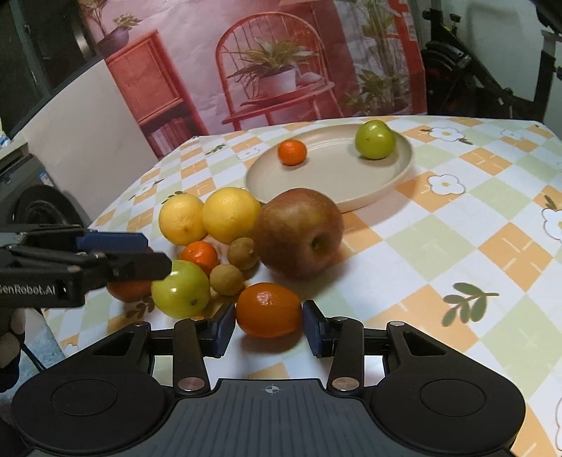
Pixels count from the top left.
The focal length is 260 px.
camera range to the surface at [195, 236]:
27cm
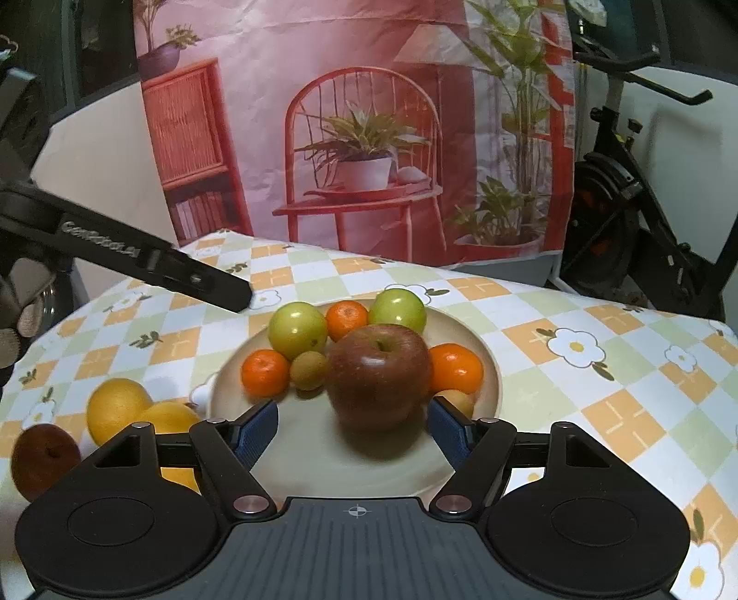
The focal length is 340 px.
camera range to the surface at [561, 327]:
28cm
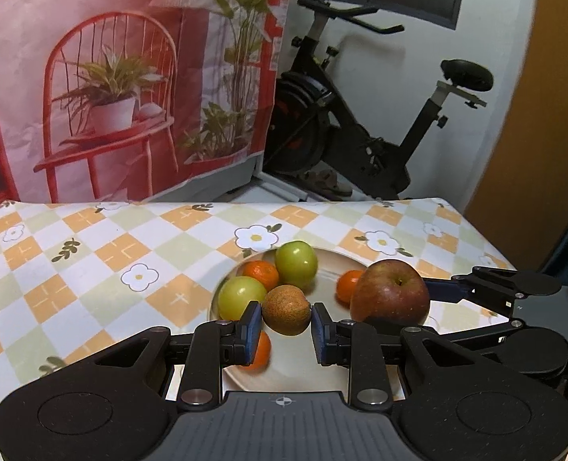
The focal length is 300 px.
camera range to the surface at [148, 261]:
32cm
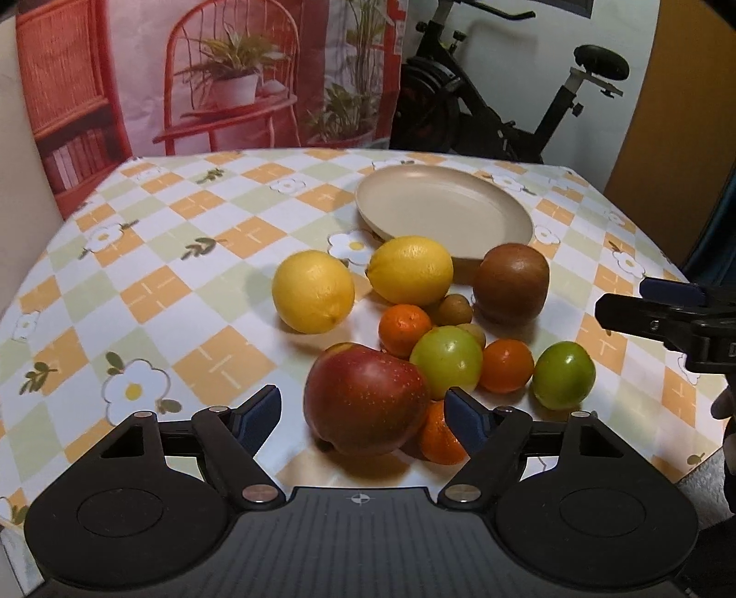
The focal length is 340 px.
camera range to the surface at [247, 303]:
27cm
